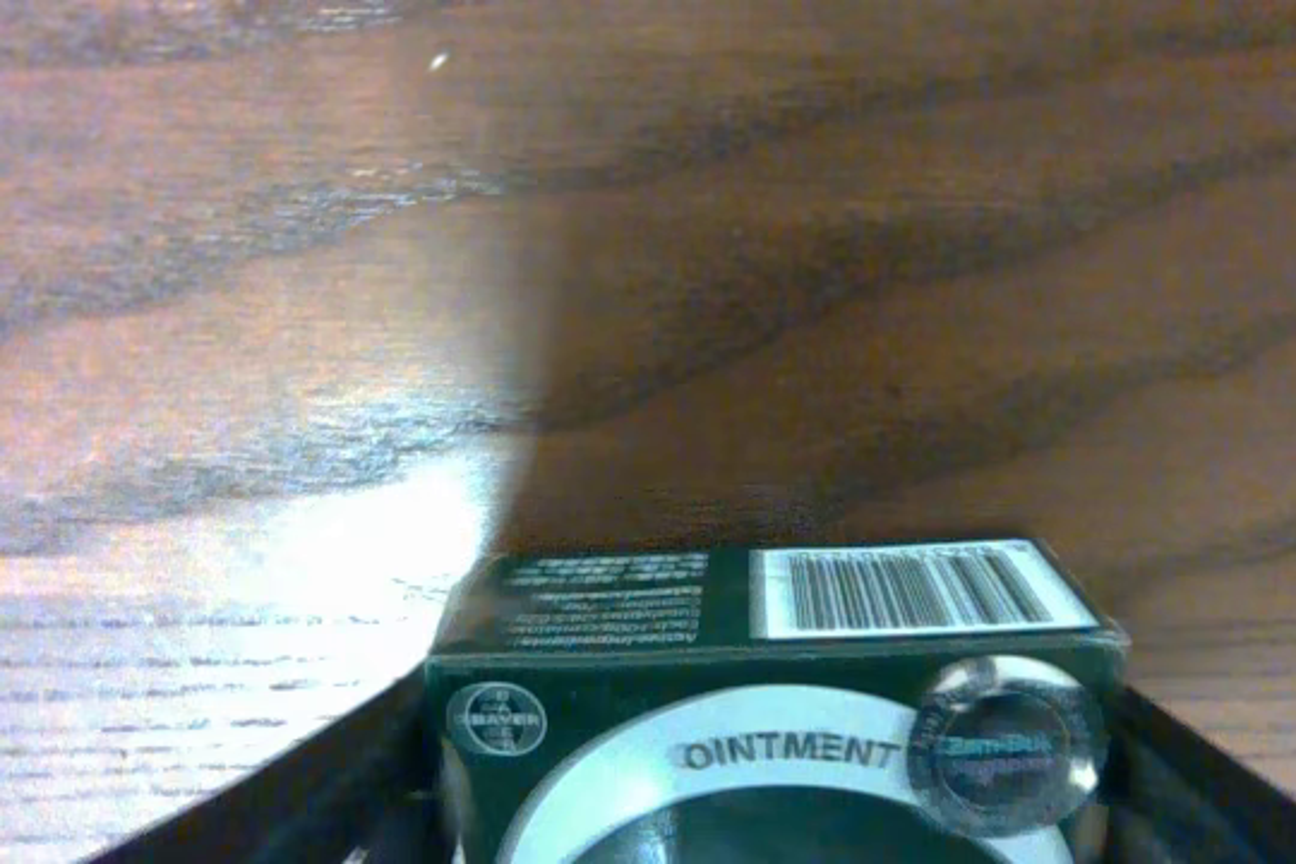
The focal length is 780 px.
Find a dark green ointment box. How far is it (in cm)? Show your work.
Position in the image: (711, 706)
Opposite edges: (428, 704), (1107, 700)
Apparent span = √((1107 − 428)² + (704 − 700)²) = 679 px
True span ≈ 6.2 cm
Depth = focal length × true span ÷ apparent span = 780 × 6.2 ÷ 679 = 7.1 cm
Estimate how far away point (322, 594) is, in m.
0.094
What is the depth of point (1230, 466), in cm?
8.7
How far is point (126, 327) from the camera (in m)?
0.085
